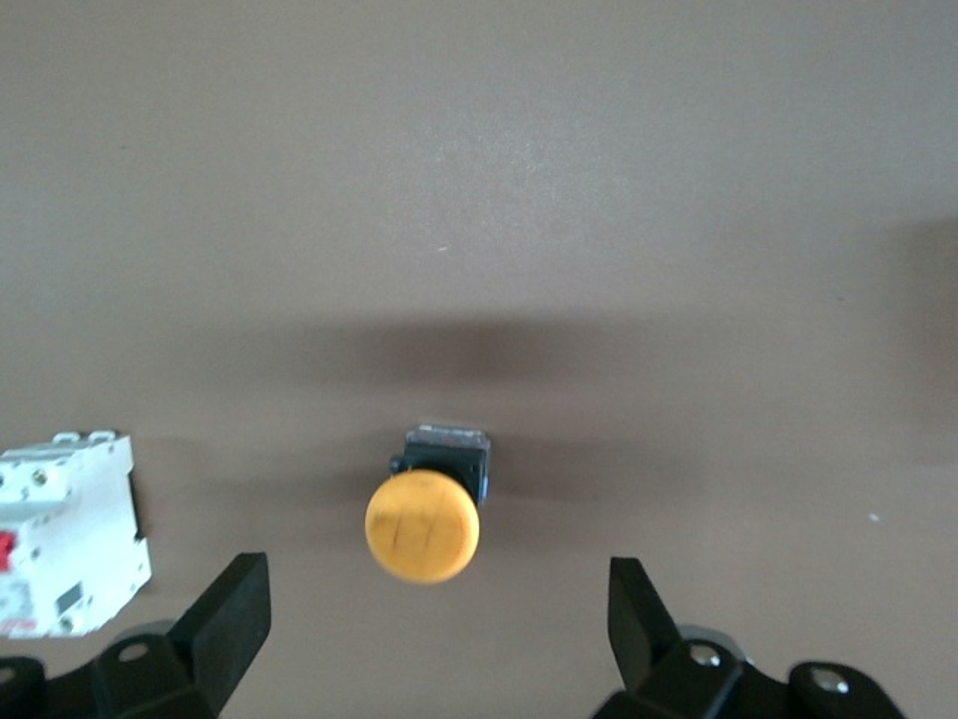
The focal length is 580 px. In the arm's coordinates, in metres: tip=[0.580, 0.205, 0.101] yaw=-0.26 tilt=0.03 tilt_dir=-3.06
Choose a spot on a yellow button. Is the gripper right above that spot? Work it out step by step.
Yellow button: at (421, 516)
Where the gripper would land: (452, 527)
Offset right in the picture ≈ -0.010 m
Offset up in the picture ≈ 0.004 m
Picture right, in the arm's axes = (cos(yaw), sin(yaw)) = (cos(-0.26), sin(-0.26)) = (0.966, -0.257)
Picture up, in the arm's axes = (-sin(yaw), cos(yaw)) = (0.257, 0.966)
Move = offset right × picture right + offset up × picture up = -0.010 × (0.966, -0.257) + 0.004 × (0.257, 0.966) = (-0.009, 0.006) m
New position = tip + move = (0.580, 0.205) + (-0.009, 0.006) = (0.571, 0.211) m
Distance to move = √((-0.009)² + 0.006²) = 0.011 m
Lined up (within 0.02 m)? 0.011 < 0.02, so yes
